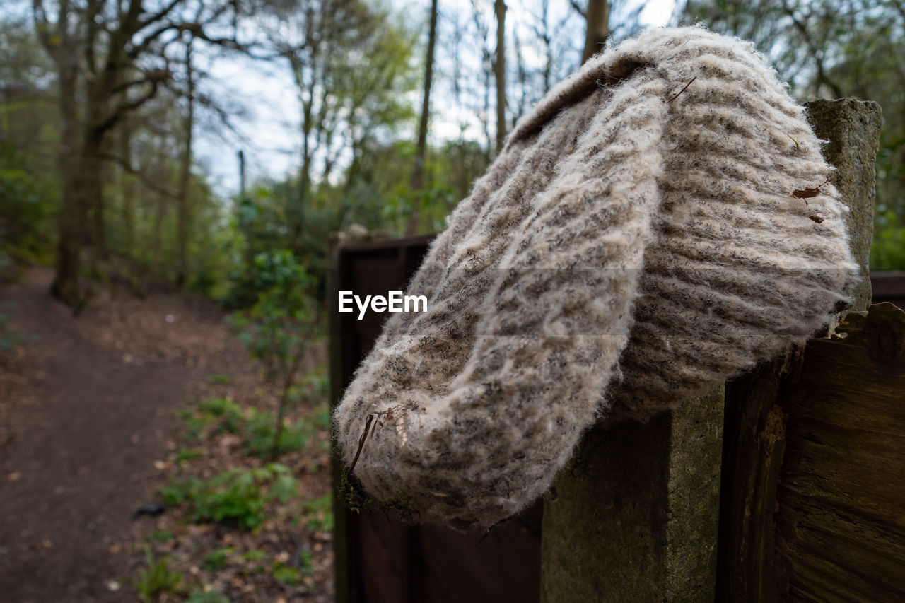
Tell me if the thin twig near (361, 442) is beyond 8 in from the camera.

yes

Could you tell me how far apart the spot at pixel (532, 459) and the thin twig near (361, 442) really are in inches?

3.3 in

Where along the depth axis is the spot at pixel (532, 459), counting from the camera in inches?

9.7 in

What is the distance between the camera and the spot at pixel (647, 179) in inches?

9.9 in

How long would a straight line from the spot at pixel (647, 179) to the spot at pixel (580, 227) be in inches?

1.5 in

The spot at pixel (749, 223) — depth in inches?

10.4 in

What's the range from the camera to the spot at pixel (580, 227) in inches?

9.5 in

